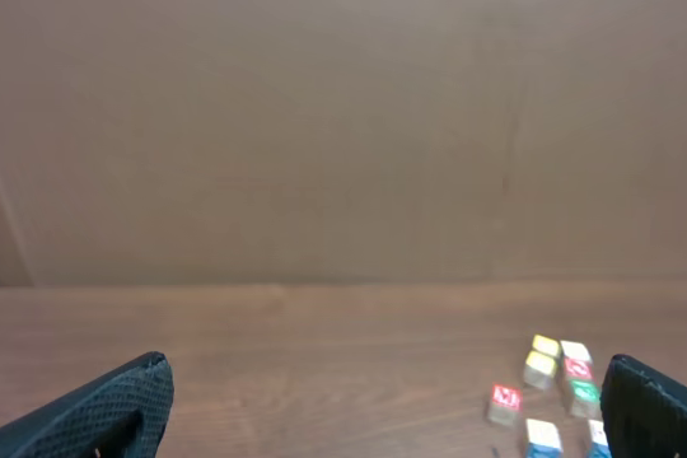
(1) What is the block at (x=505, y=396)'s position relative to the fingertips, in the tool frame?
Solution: right 14.5 cm, down 31.5 cm and forward 27.7 cm
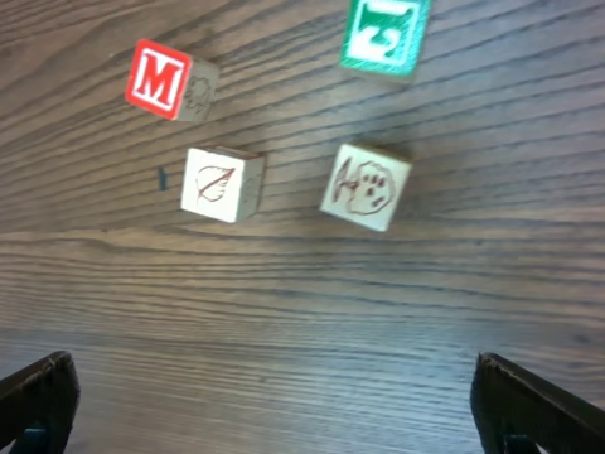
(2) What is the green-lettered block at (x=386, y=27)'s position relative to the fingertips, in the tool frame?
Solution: right 4.3 cm, up 7.5 cm and forward 10.1 cm
